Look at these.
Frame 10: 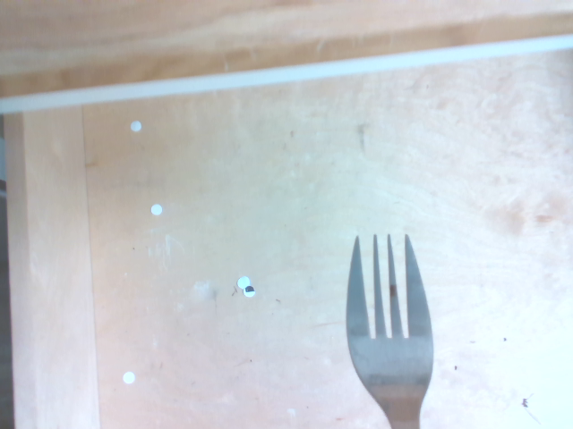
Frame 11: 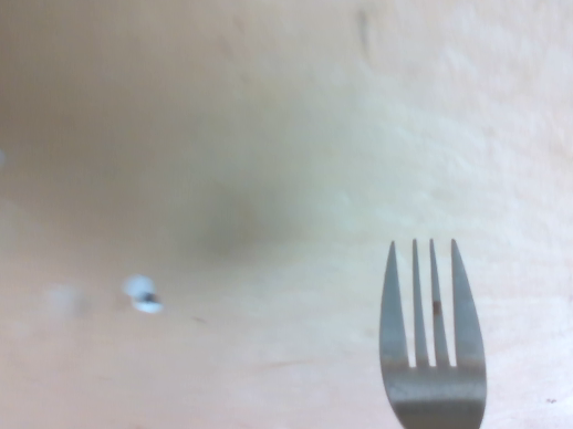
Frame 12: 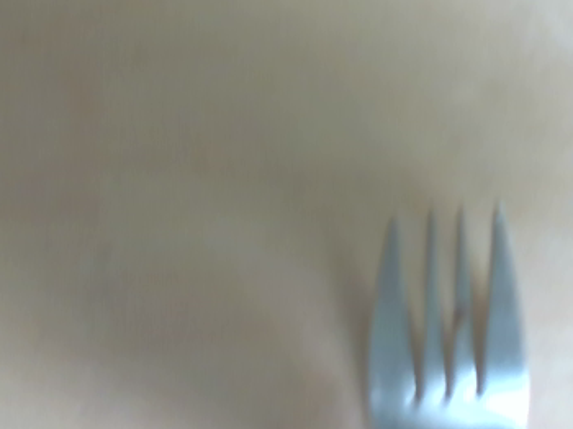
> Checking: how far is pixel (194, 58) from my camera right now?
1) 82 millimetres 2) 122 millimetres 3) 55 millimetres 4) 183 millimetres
4
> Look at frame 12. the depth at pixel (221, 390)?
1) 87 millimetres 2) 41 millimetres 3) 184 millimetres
3
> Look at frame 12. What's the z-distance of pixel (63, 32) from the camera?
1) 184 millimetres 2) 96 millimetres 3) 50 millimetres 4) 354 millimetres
1
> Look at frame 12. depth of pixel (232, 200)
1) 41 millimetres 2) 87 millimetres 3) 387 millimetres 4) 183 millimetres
4
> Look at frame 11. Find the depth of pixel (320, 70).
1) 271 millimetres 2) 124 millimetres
1
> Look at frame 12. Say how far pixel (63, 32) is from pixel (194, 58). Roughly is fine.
25 millimetres.
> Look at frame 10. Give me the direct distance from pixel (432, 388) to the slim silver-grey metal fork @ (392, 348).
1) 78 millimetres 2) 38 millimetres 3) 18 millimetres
2
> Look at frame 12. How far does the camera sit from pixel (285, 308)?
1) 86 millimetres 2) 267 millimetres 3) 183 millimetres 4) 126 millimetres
3
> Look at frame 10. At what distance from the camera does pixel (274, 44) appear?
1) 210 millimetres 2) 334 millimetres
1
